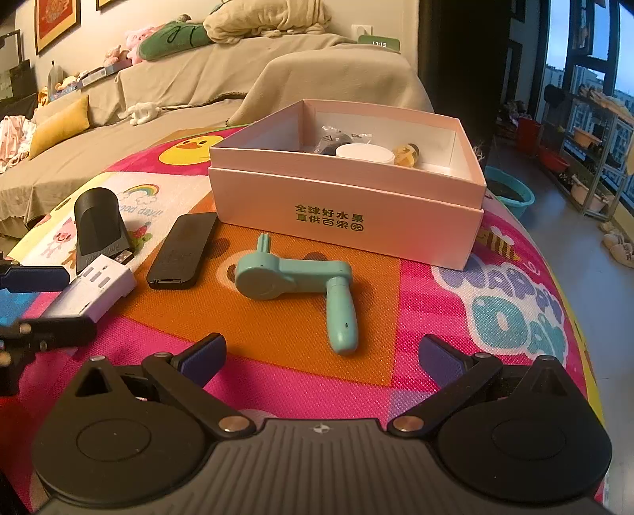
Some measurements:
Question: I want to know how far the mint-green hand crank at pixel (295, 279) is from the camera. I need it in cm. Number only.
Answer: 17.0

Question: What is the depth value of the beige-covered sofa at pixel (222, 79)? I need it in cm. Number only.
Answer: 96.4

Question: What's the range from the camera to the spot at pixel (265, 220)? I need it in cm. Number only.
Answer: 22.3

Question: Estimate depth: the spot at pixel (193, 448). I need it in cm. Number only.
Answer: 4.4

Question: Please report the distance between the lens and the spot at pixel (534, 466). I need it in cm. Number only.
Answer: 3.4

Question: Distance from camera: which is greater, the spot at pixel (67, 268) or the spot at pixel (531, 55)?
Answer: spot at pixel (531, 55)

